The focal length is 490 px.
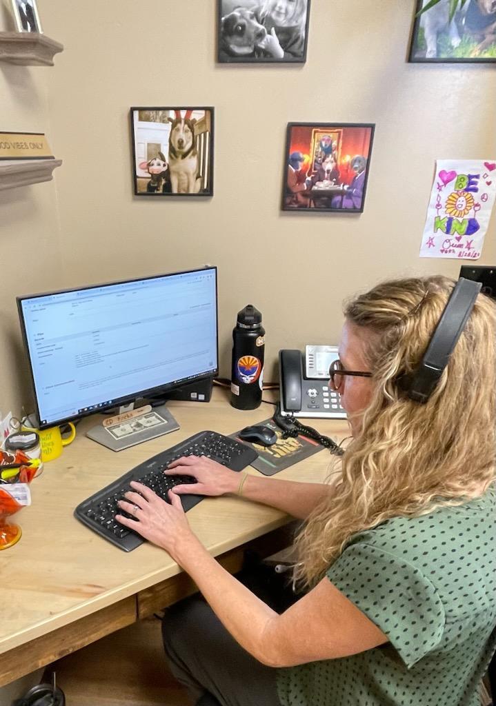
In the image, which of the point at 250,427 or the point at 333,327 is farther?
the point at 333,327

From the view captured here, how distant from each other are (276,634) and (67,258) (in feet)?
4.08

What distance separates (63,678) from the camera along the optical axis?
59.8 inches

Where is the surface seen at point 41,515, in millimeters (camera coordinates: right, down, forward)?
(-442, 347, 1041)

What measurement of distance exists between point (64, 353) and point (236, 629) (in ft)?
2.34

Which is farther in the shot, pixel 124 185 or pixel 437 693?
pixel 124 185

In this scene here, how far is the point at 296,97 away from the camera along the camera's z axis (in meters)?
1.39

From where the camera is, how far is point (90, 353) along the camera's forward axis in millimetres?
1218

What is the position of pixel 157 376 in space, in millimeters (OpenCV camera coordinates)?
(-258, 66, 1391)

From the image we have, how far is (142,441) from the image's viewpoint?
1323mm

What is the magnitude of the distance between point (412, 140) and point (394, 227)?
25cm

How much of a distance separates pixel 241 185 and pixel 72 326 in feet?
2.23

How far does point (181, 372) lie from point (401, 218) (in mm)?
820

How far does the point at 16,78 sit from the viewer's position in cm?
124

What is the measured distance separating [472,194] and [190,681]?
1.52 metres

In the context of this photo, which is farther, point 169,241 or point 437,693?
point 169,241

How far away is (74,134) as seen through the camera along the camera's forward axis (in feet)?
4.73

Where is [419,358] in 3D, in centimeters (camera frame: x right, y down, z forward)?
(26, 1, 74)

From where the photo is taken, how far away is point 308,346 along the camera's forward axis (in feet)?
5.35

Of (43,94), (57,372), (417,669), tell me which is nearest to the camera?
(417,669)

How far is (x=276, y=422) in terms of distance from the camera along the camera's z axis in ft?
4.76

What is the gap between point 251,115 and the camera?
55.6 inches

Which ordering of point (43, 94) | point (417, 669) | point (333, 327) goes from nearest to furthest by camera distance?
point (417, 669), point (43, 94), point (333, 327)
